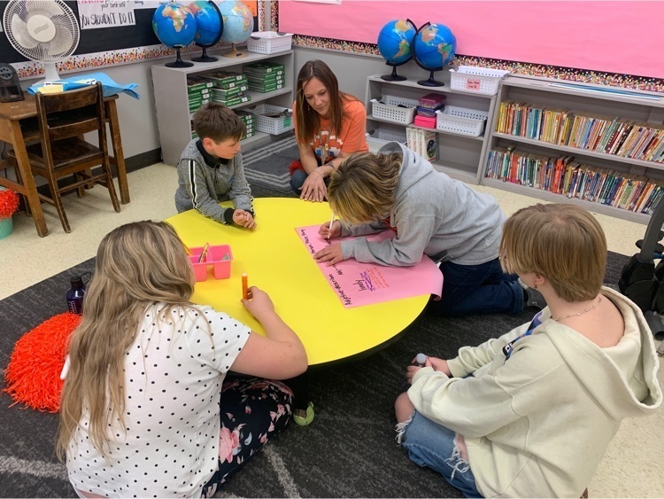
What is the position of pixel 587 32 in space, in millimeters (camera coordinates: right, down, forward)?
(1624, -1379, 3105)

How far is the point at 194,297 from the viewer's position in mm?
1486

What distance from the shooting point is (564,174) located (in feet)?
10.9

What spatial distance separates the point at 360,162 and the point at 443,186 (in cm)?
35

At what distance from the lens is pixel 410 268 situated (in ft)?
5.59

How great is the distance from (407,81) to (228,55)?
148cm

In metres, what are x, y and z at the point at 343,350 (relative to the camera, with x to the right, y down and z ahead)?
(0.03, 0.27, 1.31)

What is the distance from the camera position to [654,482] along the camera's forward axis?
150cm

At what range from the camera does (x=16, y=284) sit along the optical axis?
2289 mm

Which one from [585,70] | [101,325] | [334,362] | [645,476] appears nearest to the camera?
[101,325]

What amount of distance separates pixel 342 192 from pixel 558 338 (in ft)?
2.50

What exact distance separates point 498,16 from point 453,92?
0.57 metres

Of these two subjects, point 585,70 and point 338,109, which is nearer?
point 338,109

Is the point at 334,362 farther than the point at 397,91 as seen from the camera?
No

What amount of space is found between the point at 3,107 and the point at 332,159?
1.72 metres

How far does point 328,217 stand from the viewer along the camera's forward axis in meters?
2.03

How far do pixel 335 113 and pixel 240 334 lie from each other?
1684 millimetres

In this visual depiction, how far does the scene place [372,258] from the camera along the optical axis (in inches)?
67.1

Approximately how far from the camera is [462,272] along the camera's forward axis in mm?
1969

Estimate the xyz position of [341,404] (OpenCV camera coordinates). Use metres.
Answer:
(0.03, 0.54, 1.70)

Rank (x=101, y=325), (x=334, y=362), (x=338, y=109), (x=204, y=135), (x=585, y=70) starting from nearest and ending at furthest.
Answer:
(x=101, y=325) → (x=334, y=362) → (x=204, y=135) → (x=338, y=109) → (x=585, y=70)

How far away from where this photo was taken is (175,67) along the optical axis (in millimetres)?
3473
